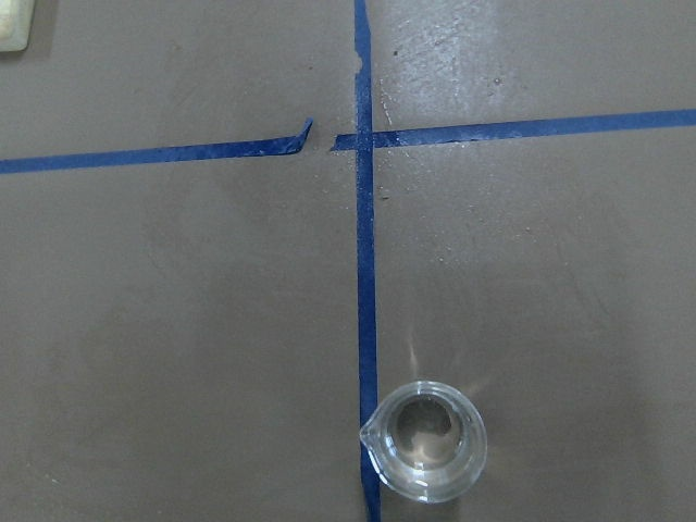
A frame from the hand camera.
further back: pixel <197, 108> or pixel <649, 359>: pixel <197, 108>
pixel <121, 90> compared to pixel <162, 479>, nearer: pixel <162, 479>
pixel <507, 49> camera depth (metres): 0.313
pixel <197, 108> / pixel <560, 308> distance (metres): 0.256
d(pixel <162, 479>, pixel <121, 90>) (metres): 0.250
